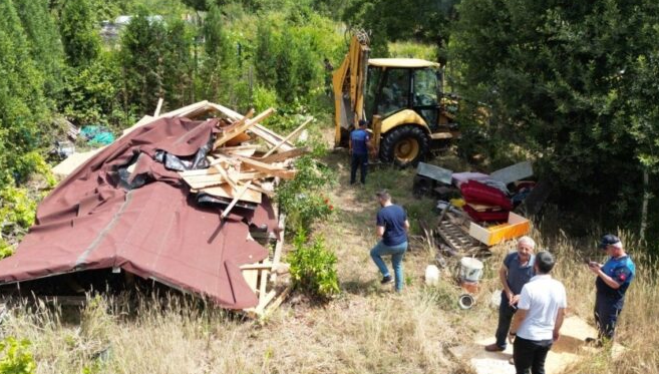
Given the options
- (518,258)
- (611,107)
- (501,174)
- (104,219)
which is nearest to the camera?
(518,258)

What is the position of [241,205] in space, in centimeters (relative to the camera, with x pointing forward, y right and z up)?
(731, -125, -26)

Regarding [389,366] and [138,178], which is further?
[138,178]

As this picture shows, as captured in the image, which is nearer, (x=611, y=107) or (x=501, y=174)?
(x=611, y=107)

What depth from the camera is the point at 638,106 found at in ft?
23.9

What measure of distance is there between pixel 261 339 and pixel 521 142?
5872 millimetres

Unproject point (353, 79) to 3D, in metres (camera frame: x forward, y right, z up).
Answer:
(10.76, 0.50, 2.24)

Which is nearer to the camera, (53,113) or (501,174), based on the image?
(501,174)

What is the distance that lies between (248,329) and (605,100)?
576 cm

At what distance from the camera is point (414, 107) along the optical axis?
11.0 m

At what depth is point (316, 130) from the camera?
551 inches

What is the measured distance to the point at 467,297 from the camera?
6.30 m

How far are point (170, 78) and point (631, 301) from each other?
11079 millimetres

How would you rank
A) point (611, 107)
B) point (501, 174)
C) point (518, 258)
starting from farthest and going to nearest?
1. point (501, 174)
2. point (611, 107)
3. point (518, 258)

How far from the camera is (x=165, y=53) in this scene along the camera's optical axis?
507 inches

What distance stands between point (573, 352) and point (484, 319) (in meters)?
0.99

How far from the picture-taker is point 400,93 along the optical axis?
10.9 metres

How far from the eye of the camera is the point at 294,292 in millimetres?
6414

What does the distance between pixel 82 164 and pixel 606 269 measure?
23.4ft

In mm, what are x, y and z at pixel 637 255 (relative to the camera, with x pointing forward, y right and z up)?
(7096, 4169, -923)

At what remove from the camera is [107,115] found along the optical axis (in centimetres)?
1252

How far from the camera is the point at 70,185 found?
24.6 feet

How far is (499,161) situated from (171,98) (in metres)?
8.15
